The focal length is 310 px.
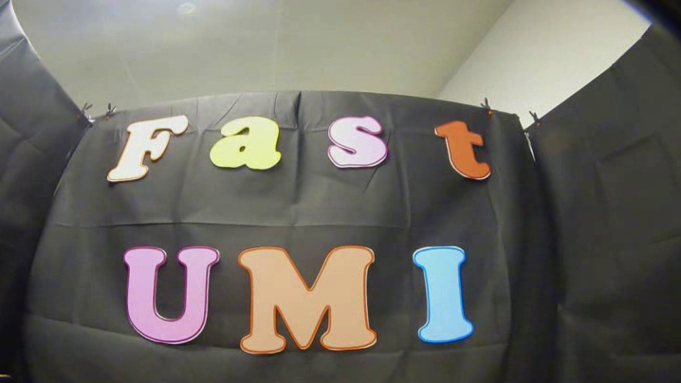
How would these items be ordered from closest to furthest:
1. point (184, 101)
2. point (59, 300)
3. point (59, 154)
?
point (59, 300)
point (59, 154)
point (184, 101)

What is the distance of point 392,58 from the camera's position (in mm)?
2280

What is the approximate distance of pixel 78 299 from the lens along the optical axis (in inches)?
24.46

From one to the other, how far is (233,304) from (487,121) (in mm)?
1278

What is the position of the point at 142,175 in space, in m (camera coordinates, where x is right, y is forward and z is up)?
(-0.624, 0.880, 0.102)

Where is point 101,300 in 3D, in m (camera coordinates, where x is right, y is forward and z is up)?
(-0.673, 0.640, -0.295)

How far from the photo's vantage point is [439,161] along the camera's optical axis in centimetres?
106.7

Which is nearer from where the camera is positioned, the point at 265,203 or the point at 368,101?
the point at 265,203

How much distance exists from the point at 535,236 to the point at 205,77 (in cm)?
242.7

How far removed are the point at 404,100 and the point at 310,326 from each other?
3.351 feet

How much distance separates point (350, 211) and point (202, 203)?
1.418ft

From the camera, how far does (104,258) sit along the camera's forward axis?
0.710m

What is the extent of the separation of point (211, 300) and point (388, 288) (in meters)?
0.470

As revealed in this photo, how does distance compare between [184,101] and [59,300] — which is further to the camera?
[184,101]

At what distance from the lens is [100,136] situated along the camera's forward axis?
94.3cm

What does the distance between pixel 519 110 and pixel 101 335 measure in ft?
7.377

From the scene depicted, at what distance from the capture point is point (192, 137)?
99.3 cm

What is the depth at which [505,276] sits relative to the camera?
0.861 m

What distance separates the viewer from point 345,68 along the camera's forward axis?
2.352m

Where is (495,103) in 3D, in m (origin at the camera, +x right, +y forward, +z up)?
(1.019, 1.847, 0.736)

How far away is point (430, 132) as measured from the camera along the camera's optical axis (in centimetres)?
114.4

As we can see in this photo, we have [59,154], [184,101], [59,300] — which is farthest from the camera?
[184,101]

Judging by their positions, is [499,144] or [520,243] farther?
[499,144]
